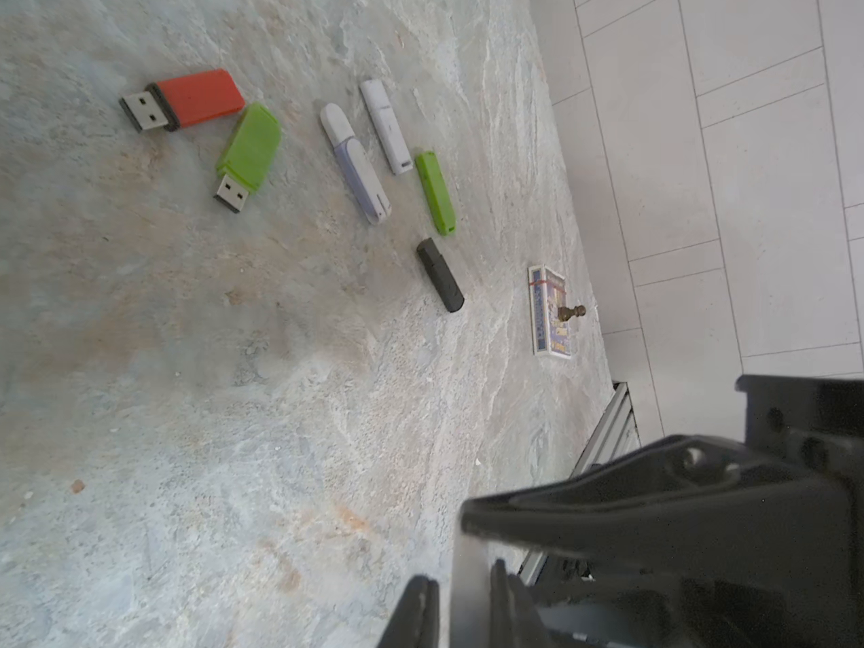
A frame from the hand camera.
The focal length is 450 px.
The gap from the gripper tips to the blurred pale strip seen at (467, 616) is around 1.4 cm.
